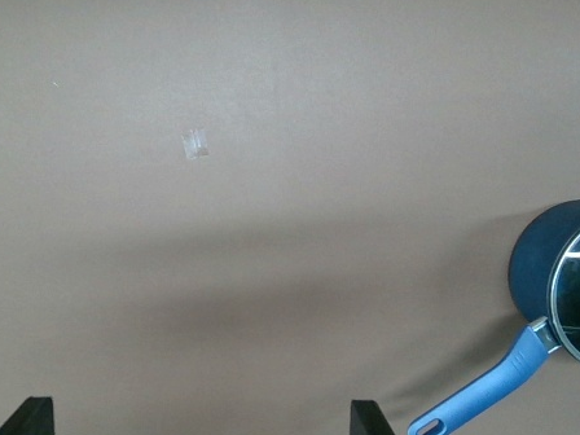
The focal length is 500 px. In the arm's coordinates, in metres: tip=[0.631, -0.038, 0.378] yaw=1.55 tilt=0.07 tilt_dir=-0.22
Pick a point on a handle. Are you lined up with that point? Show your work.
Handle: at (535, 342)
Going straight down, the gripper lands at: (231, 219)
Error right in the picture ≈ 0.293 m
Error up in the picture ≈ -0.112 m
Picture right, in the arm's axes = (cos(yaw), sin(yaw)) = (cos(1.55), sin(1.55)) = (0.021, 1.000)
Picture up, in the arm's axes = (-sin(yaw), cos(yaw)) = (-1.000, 0.021)
Move = error right × picture right + error up × picture up = 0.293 × (0.021, 1.000) + (-0.112) × (-1.000, 0.021) = (0.118, 0.291) m
New position = tip + move = (0.631, -0.038) + (0.118, 0.291) = (0.749, 0.253) m
Distance to move = √(0.118² + 0.291²) = 0.314 m
Lined up (within 0.02 m)? 0.314 ≥ 0.02, so no
